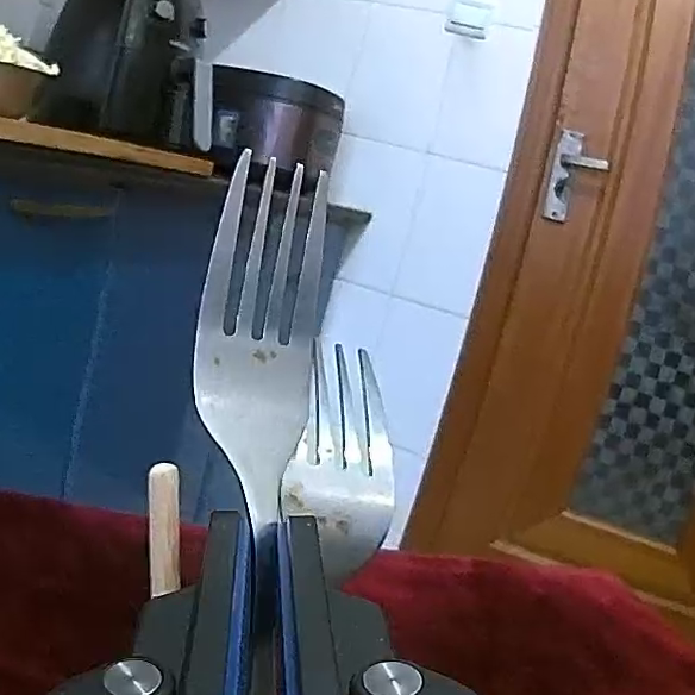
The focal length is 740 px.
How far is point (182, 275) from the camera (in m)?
0.96
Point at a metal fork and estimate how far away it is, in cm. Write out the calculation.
Pixel: (335, 482)
Opposite edges: (297, 452), (393, 479)
Apparent size = √((393 - 297)² + (479 - 452)²) = 100 px
Physical size ≈ 2.0 cm
Depth = focal length · physical size / apparent size = 740 · 2.0 / 100 = 14.8 cm
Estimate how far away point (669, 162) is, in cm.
121.9
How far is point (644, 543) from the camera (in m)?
1.29
